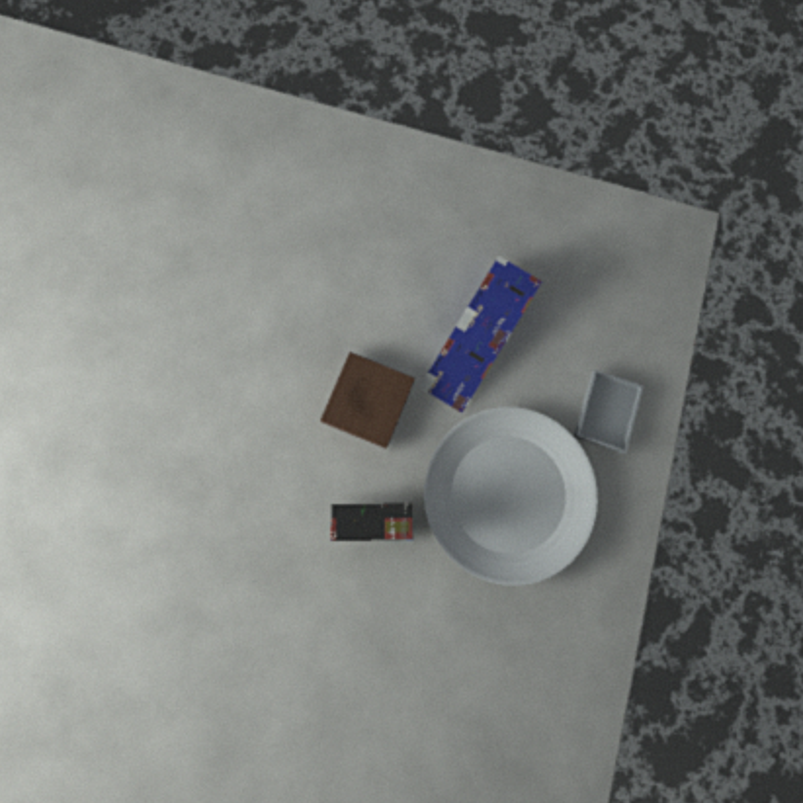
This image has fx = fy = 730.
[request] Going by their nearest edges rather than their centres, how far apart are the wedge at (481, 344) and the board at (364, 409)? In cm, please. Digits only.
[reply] 0.6
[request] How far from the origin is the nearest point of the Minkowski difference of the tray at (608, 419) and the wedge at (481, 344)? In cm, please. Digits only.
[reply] 8.4
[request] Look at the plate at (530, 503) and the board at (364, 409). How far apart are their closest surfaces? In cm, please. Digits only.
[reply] 3.9
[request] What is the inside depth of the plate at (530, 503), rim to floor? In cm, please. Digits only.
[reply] 1.1
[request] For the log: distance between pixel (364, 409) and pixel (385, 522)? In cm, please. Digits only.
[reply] 10.6
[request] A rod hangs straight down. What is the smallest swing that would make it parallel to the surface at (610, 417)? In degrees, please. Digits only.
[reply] 90
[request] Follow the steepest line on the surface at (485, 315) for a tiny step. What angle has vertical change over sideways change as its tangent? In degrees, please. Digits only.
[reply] 15
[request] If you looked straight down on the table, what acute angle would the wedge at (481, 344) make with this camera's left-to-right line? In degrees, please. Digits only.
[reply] 58
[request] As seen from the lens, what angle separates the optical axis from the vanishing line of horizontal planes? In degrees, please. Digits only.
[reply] 81
